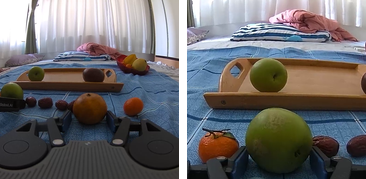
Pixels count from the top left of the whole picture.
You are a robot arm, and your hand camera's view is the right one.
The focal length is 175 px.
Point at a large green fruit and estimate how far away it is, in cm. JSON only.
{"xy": [278, 140], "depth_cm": 12.5}
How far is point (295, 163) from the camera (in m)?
0.133
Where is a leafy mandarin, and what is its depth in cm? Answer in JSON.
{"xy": [218, 146], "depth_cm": 14.2}
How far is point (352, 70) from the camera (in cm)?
44.9
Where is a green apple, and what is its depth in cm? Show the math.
Position in the image: (268, 75)
Edge pixels: (249, 75), (287, 75)
Size in the image = 287 − 249 = 38 px
Physical size ≈ 6.0 cm
Depth = focal length × physical size ÷ size in the image = 175 × 6.0 ÷ 38 = 27.6 cm
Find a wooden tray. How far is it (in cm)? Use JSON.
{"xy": [304, 103], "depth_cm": 25.0}
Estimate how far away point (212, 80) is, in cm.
35.6
